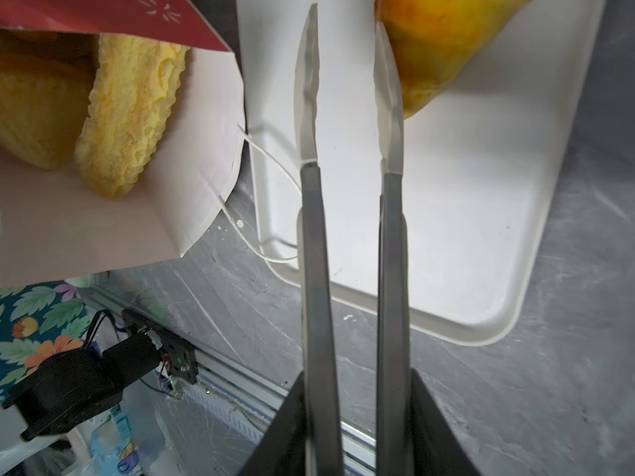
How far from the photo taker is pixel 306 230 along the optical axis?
0.274 feet

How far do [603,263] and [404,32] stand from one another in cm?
15.8

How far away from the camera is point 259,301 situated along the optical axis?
0.324 metres

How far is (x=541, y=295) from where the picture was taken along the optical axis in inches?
5.94

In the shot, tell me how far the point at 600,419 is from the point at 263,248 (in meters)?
0.281

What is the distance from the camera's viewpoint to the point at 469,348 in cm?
18.9

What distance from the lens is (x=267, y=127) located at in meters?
0.235

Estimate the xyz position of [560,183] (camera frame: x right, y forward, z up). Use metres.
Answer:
(0.136, 0.130, 0.028)

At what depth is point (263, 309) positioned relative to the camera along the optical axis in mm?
323

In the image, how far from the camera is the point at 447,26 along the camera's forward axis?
0.106 m

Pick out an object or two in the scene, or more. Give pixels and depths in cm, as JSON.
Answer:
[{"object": "pale yellow fluted cake", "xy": [131, 115], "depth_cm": 27.3}]

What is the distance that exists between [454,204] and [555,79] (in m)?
0.078

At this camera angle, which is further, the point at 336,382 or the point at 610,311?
the point at 610,311

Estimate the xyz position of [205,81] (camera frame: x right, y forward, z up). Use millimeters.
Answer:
(-102, 264, 138)

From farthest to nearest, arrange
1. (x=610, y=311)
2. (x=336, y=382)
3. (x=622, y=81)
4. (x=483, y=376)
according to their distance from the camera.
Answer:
(x=483, y=376), (x=610, y=311), (x=622, y=81), (x=336, y=382)

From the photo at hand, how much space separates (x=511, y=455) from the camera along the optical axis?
19.4 cm

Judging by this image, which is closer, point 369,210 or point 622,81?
point 622,81

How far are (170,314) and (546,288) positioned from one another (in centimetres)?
50.1
